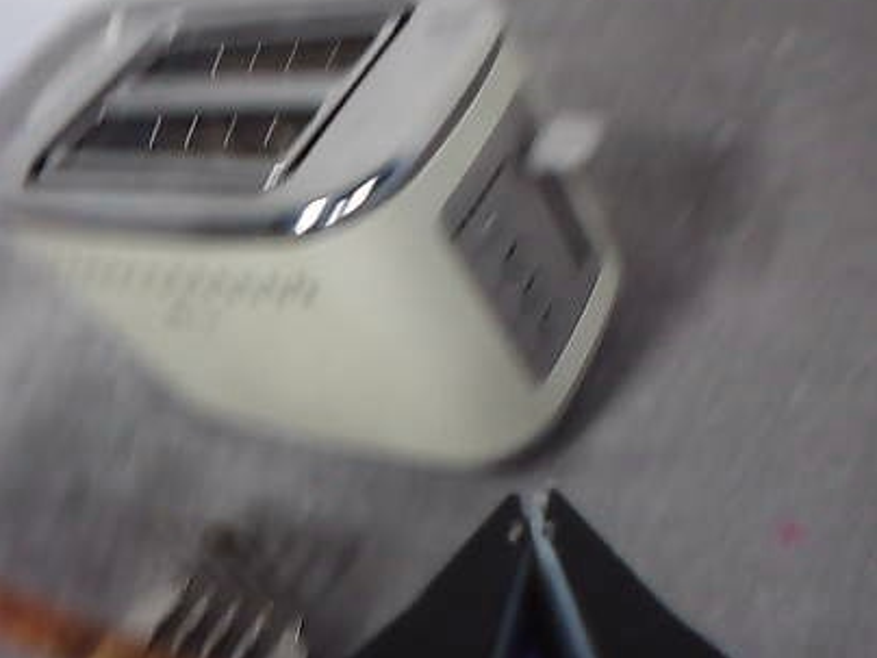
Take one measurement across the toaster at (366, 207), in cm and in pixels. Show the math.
Real span ≈ 28.3 cm
Edges: (4, 147), (612, 248)
Span in pixels = sqrt((612 - 4)^2 + (248 - 147)^2) = 616 px
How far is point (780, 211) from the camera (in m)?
0.509
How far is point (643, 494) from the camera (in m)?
0.427
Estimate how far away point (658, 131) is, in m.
0.588
